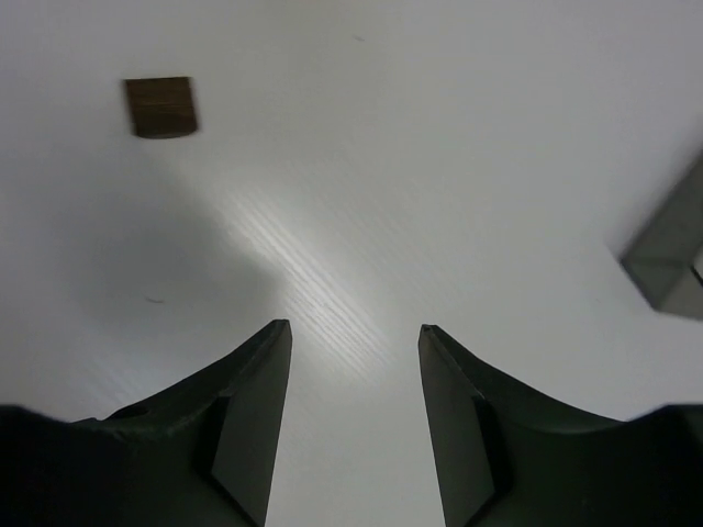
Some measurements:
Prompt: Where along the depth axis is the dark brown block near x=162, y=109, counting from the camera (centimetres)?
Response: about 23.4 cm

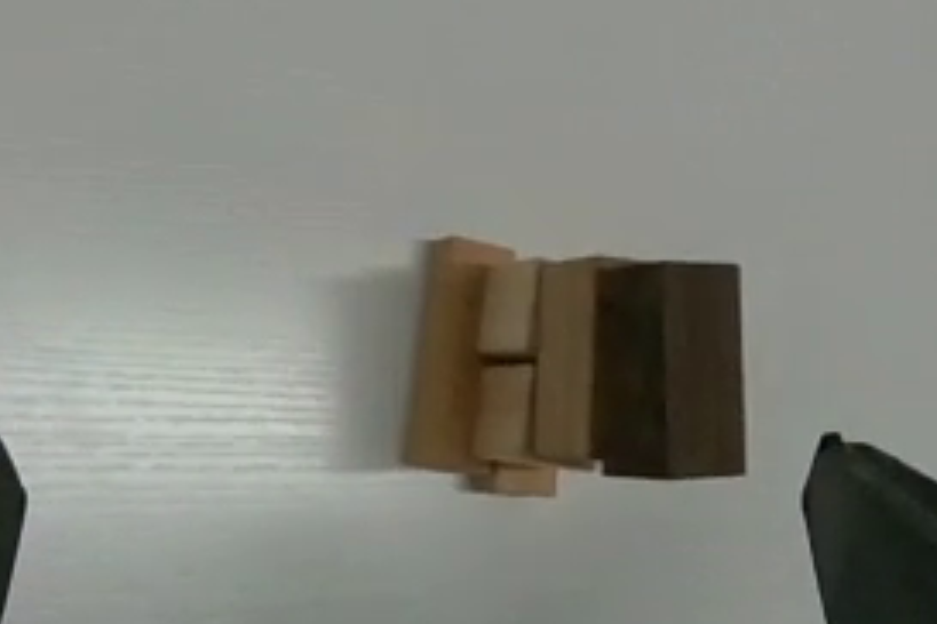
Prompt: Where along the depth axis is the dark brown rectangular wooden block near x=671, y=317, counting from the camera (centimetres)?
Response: about 36.8 cm

